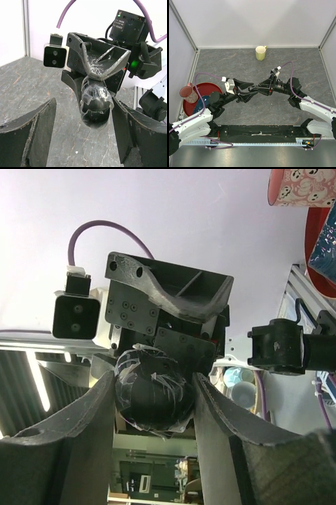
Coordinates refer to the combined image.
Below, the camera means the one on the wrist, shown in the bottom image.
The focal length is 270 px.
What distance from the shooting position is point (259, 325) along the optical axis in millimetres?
813

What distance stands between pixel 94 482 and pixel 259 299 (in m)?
0.756

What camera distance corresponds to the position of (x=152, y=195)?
63.3cm

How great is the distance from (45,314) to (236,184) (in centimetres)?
64.3

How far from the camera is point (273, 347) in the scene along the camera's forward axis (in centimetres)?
43.7

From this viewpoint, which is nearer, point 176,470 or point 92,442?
point 92,442

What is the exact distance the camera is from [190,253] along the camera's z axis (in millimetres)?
705

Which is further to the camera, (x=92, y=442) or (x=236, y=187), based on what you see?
(x=236, y=187)

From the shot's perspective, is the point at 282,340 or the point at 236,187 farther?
the point at 236,187

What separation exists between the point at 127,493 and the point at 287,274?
462.8cm

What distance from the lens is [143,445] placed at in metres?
4.595

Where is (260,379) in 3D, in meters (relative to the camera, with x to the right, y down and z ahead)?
(0.286, 0.131, 0.850)

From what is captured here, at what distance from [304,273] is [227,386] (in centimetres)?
46.5

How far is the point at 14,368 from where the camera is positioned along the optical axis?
3199 millimetres

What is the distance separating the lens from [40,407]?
388.5 cm

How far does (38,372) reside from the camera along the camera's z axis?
3.461 m

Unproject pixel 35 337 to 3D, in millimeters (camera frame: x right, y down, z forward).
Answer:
(-435, 4, 887)
